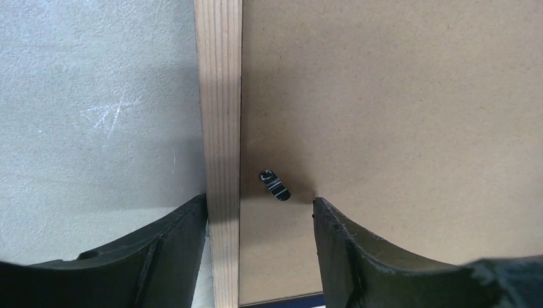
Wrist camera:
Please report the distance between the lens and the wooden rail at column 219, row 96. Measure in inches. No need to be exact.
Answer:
4 inches
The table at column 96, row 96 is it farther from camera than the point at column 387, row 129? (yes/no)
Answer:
no
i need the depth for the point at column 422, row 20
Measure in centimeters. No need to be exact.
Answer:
12 centimeters
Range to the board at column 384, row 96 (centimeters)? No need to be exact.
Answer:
13 centimeters
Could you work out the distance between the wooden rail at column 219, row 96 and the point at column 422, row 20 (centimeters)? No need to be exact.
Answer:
9 centimeters
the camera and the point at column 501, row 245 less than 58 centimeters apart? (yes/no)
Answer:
yes
